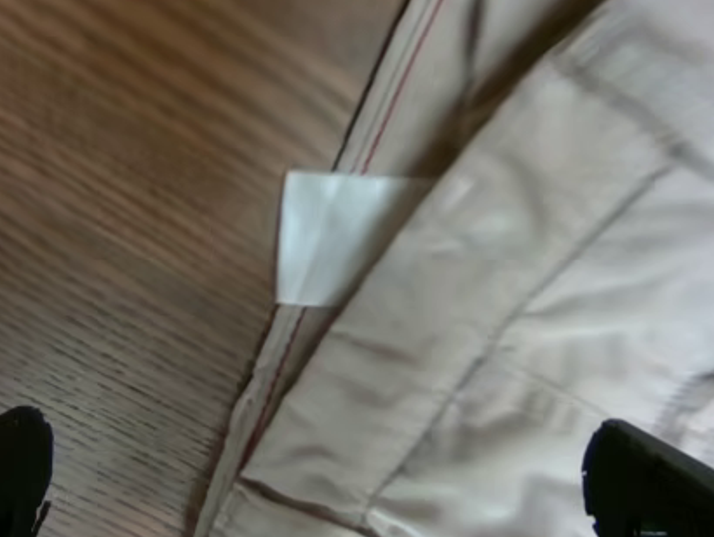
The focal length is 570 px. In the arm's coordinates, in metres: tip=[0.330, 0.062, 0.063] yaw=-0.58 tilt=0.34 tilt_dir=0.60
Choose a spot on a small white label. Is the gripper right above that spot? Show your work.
Small white label: at (328, 234)
Where the gripper would land: (287, 325)
Gap right in the picture ≈ 0.011 m
Gap up in the picture ≈ 0.027 m
Picture right, in the arm's axes = (cos(yaw), sin(yaw)) = (cos(-0.58), sin(-0.58)) = (0.836, -0.548)
Picture up, in the arm's axes = (-sin(yaw), cos(yaw)) = (0.548, 0.836)
Move = gap right × picture right + gap up × picture up = 0.011 × (0.836, -0.548) + 0.027 × (0.548, 0.836) = (0.024, 0.017) m
Target = tip + move = (0.330, 0.062) + (0.024, 0.017) = (0.354, 0.079) m
Distance to move = √(0.024² + 0.017²) = 0.029 m
Lined up (within 0.02 m)? 0.029 ≥ 0.02, so no
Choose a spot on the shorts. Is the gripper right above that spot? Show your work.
Shorts: at (599, 257)
Where the gripper would land: (287, 325)
Gap right in the picture ≈ 0.094 m
Gap up in the picture ≈ 0.019 m
Picture right, in the arm's axes = (cos(yaw), sin(yaw)) = (cos(-0.58), sin(-0.58)) = (0.836, -0.548)
Picture up, in the arm's axes = (-sin(yaw), cos(yaw)) = (0.548, 0.836)
Move = gap right × picture right + gap up × picture up = 0.094 × (0.836, -0.548) + 0.019 × (0.548, 0.836) = (0.089, -0.036) m
Target = tip + move = (0.330, 0.062) + (0.089, -0.036) = (0.419, 0.026) m
Distance to move = √(0.089² + (-0.036)²) = 0.096 m
Lined up (within 0.02 m)? 0.096 ≥ 0.02, so no
